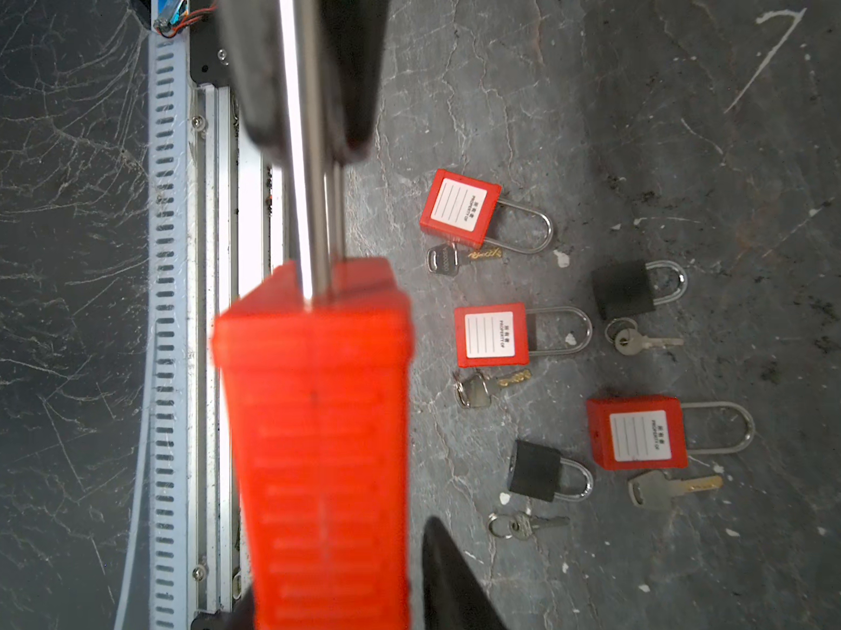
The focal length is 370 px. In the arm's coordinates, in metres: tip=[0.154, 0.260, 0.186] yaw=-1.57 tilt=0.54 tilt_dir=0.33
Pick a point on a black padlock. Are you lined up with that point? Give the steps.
Black padlock: pixel (535, 467)
Where the gripper would land: (411, 407)
Offset right in the image: about 0.083 m
Offset up in the image: about -0.034 m
Image right, in the arm's axes = (cos(yaw), sin(yaw)) = (cos(-1.57), sin(-1.57)) = (0.001, -1.000)
Image up, in the arm's axes = (-sin(yaw), cos(yaw)) = (1.000, 0.001)
Move = offset right * image right + offset up * image up = 0.083 * (0.001, -1.000) + (-0.034) * (1.000, 0.001) = (-0.034, -0.083) m
Goal = tip + move = (0.154, 0.260) + (-0.034, -0.083) = (0.120, 0.177) m
Length of the move = sqrt((-0.034)^2 + (-0.083)^2) = 0.090 m
Lined up (within 0.02 m)? 0.090 >= 0.02, so no
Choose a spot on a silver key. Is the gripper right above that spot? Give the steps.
Silver key: pixel (513, 525)
Where the gripper would land: (411, 407)
Offset right in the image: about 0.071 m
Offset up in the image: about -0.074 m
Image right, in the arm's axes = (cos(yaw), sin(yaw)) = (cos(-1.57), sin(-1.57)) = (0.001, -1.000)
Image up, in the arm's axes = (-sin(yaw), cos(yaw)) = (1.000, 0.001)
Move = offset right * image right + offset up * image up = 0.071 * (0.001, -1.000) + (-0.074) * (1.000, 0.001) = (-0.074, -0.071) m
Goal = tip + move = (0.154, 0.260) + (-0.074, -0.071) = (0.080, 0.189) m
Length of the move = sqrt((-0.074)^2 + (-0.071)^2) = 0.103 m
Lined up (within 0.02 m)? 0.103 >= 0.02, so no
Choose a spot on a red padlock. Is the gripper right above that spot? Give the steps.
Red padlock: pixel (636, 426)
Where the gripper would land: (411, 407)
Offset right in the image: about 0.138 m
Offset up in the image: about -0.004 m
Image right, in the arm's axes = (cos(yaw), sin(yaw)) = (cos(-1.57), sin(-1.57)) = (0.001, -1.000)
Image up, in the arm's axes = (-sin(yaw), cos(yaw)) = (1.000, 0.001)
Move = offset right * image right + offset up * image up = 0.138 * (0.001, -1.000) + (-0.004) * (1.000, 0.001) = (-0.004, -0.138) m
Goal = tip + move = (0.154, 0.260) + (-0.004, -0.138) = (0.150, 0.122) m
Length of the move = sqrt((-0.004)^2 + (-0.138)^2) = 0.138 m
Lined up (within 0.02 m)? 0.138 >= 0.02, so no
